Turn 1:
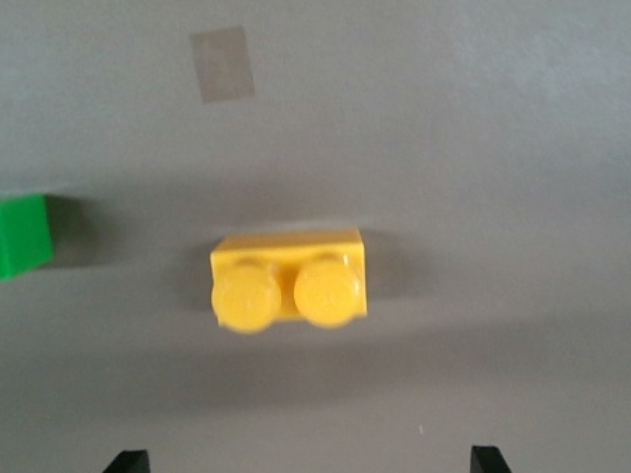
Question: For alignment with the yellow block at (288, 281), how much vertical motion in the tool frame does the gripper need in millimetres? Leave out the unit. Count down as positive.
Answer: -46

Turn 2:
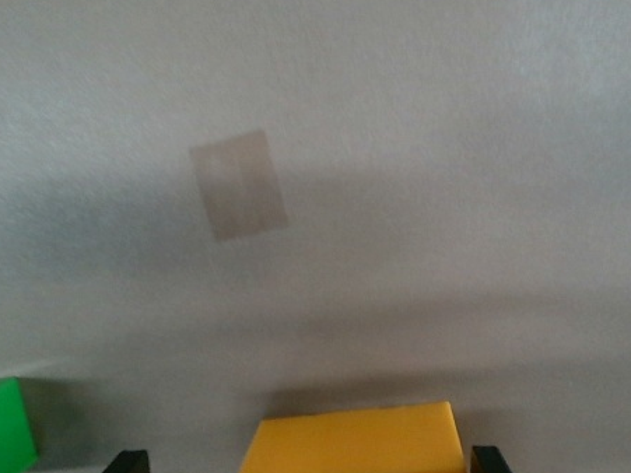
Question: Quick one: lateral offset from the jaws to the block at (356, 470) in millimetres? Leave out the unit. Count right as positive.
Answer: +13

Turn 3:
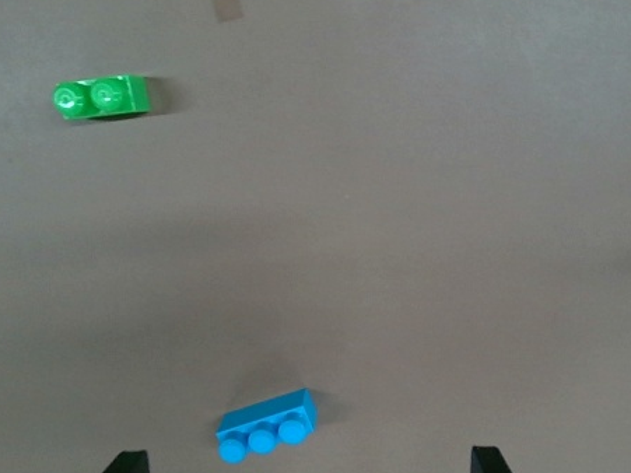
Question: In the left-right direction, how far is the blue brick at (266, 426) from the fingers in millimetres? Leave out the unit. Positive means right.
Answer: -70

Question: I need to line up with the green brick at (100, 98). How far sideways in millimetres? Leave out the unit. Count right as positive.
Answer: -193

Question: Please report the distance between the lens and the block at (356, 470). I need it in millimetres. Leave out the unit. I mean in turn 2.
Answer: 145

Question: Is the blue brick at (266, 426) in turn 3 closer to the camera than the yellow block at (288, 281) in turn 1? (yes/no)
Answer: no

